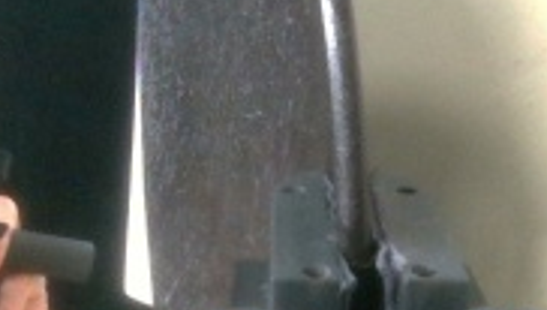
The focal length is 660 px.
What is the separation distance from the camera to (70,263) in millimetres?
367

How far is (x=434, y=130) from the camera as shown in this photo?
6.46 inches

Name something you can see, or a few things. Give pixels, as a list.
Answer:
- plate (235, 46)

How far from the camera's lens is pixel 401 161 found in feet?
0.59

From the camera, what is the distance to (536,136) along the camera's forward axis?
0.427 feet

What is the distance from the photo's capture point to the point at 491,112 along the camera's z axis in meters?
0.14

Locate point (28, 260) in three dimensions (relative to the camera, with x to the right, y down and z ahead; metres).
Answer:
(-0.132, 0.057, 0.353)

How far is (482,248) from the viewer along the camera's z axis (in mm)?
147

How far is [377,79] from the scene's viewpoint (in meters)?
0.19

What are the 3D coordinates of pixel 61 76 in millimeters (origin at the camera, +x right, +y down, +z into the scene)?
(-325, -119, 1014)

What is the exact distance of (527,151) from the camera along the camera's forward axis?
0.436ft
